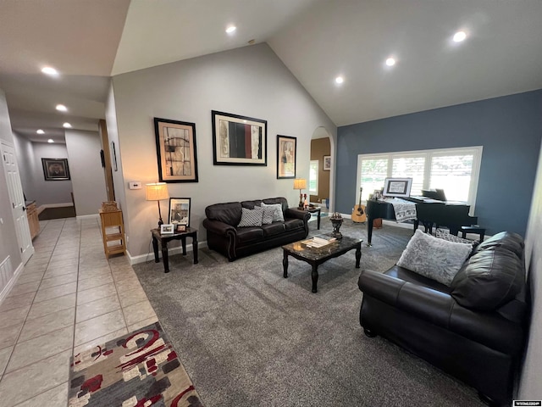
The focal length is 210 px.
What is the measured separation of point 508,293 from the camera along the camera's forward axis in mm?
1248

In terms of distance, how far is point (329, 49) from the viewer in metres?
4.41

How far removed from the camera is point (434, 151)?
495cm

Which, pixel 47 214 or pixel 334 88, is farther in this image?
pixel 47 214

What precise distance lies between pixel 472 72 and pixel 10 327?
7.35 metres

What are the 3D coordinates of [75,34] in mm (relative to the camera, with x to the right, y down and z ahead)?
(-2056, -1780, 2256)

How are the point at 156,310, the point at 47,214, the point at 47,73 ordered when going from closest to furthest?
the point at 156,310 < the point at 47,73 < the point at 47,214

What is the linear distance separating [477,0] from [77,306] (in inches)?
249

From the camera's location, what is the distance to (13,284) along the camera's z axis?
9.48ft

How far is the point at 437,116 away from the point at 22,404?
724 cm

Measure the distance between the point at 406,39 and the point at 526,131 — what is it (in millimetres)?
2799

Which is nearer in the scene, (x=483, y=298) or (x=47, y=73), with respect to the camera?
(x=483, y=298)

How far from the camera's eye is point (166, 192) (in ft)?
11.0

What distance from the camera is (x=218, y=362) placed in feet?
5.59

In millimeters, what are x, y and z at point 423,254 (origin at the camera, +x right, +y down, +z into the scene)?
(1521, 513, 2143)

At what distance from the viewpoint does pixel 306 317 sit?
2.21 metres

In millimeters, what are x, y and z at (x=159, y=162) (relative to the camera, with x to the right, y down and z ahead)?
(-1864, -687, 3584)

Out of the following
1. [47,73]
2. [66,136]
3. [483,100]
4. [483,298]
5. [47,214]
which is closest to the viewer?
[483,298]

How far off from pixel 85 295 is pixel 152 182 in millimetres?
1765

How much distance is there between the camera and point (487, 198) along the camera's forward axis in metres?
4.39

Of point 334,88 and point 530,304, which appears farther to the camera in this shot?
point 334,88

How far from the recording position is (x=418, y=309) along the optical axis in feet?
4.94

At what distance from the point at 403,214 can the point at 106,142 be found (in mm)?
7233
